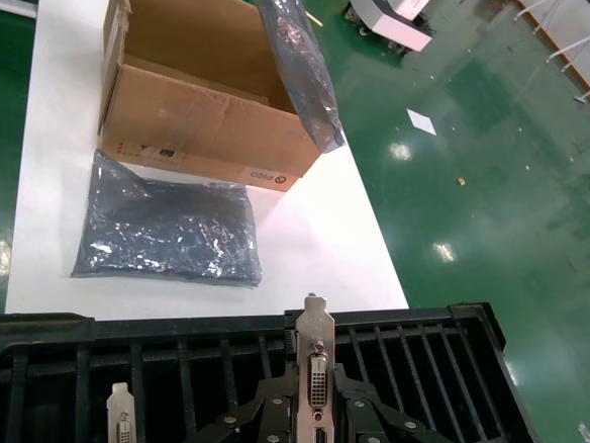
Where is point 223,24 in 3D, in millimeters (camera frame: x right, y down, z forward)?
(-116, -321, 647)

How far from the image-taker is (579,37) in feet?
18.971

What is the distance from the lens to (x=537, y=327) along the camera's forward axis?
233.8cm

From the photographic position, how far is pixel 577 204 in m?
3.824

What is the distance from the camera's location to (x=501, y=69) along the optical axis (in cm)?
480.8

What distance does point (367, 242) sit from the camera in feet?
2.430

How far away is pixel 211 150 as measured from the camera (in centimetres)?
56.7

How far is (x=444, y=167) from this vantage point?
272.8 centimetres

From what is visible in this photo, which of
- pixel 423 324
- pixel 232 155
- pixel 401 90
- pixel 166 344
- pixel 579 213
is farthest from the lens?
pixel 579 213

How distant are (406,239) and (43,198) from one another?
6.049 feet

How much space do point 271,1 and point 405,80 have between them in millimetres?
3127

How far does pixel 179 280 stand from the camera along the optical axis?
50.8cm

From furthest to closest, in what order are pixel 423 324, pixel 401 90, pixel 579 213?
1. pixel 579 213
2. pixel 401 90
3. pixel 423 324

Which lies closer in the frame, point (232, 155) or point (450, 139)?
point (232, 155)

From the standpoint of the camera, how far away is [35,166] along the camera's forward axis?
1.603 ft

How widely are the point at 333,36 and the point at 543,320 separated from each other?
2357mm

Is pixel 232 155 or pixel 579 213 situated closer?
pixel 232 155

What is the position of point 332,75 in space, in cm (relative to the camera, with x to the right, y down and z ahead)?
(24.5, -94.5, 257.8)

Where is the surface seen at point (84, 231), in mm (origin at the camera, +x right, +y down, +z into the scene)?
(-248, 11, 462)

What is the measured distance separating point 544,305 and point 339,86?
6.279 ft

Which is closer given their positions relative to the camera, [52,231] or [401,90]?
[52,231]

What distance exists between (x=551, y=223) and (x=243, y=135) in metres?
3.464

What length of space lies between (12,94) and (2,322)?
1.371 metres
